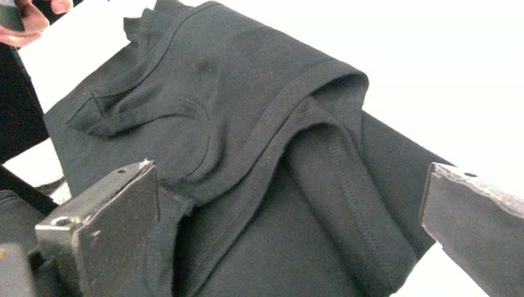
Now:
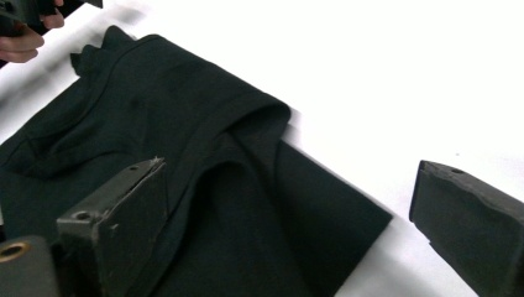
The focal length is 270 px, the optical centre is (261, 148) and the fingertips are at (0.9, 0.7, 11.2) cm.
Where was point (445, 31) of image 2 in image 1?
out of view
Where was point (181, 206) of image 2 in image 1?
[256, 168]
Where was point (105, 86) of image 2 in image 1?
[167, 48]
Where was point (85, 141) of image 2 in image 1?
[146, 103]
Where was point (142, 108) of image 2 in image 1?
[213, 71]
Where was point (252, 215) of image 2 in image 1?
[340, 177]
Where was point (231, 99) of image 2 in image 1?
[313, 65]
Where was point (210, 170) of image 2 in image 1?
[303, 130]
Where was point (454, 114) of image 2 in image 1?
out of view
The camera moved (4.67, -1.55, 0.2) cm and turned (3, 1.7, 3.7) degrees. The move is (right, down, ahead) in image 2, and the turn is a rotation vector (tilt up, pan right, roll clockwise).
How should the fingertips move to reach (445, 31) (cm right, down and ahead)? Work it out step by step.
Same point in image 1: out of view, so can't triangulate
Estimated depth ≈ 18.8 cm
Right of the camera ≈ 13.0 cm
Down from the camera ≈ -8.2 cm
From the fingertips = (right, down, depth) − fingertips = (13.0, -8.2, 18.8) − (0.9, 0.7, 11.2) = (12.1, -8.9, 7.6) cm
Between the fingers? no
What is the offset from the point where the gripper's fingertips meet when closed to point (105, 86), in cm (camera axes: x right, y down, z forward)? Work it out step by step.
Same point in image 1: (167, 48)
Lens distortion: small
With the camera's turn undone = (167, 48) rotated by (-3, -1.7, -3.7) degrees = (154, 69)
Shift in x = 154 − 105 = 49 px
Pixels from centre = 154 − 261 = -107 px
Depth = (focal length × move right − pixels from centre × move ahead) / shift = (270 × 4.67 − (-107) × 0.2) / 49 = (1260.9 − (-21.4)) / 49 = 1282.3 / 49 = 26.2 cm
Right of the camera ≈ -15.3 cm
Down from the camera ≈ -6.1 cm
From the fingertips = (right, down, depth) − fingertips = (-15.3, -6.1, 26.2) − (0.9, 0.7, 11.2) = (-16.2, -6.8, 15.0) cm
Between the fingers? no
